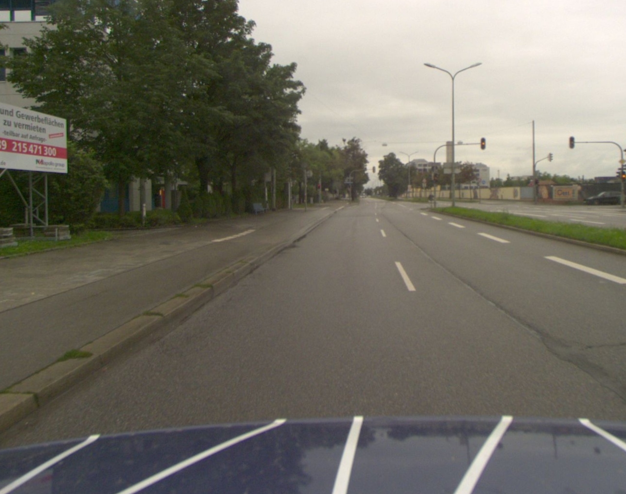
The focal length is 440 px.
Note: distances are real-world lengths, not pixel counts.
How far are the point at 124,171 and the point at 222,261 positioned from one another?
9.29 metres

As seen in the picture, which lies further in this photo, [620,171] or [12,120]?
[620,171]

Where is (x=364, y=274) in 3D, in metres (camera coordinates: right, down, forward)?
(1.12, 0.54, 9.14)

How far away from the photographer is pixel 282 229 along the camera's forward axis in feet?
65.7

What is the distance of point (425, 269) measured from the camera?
951 cm

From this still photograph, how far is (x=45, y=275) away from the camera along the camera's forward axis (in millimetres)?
9126

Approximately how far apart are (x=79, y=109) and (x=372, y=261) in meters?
13.0

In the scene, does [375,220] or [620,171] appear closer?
[375,220]

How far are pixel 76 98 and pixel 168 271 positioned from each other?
12.4 metres

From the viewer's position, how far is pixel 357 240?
16308 mm

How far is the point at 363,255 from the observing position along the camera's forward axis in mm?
11795

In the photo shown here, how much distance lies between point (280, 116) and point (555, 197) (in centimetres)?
4458

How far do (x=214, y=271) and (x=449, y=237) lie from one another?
9599mm

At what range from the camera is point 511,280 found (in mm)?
7936

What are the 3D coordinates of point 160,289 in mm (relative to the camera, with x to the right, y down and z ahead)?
(-2526, 678, 7966)

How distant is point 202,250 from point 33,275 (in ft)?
14.0

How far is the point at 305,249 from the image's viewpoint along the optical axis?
13.7 metres

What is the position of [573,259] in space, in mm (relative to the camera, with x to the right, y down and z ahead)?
(6172, 297, 9842)

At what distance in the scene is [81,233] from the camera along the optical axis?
14.2 m

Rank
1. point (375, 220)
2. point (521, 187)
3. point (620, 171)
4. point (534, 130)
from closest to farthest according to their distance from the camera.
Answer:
1. point (375, 220)
2. point (620, 171)
3. point (534, 130)
4. point (521, 187)

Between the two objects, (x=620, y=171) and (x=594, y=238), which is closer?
(x=594, y=238)

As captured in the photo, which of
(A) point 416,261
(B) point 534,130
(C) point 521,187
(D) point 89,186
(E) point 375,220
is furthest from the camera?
(C) point 521,187

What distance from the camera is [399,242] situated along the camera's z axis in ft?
48.6
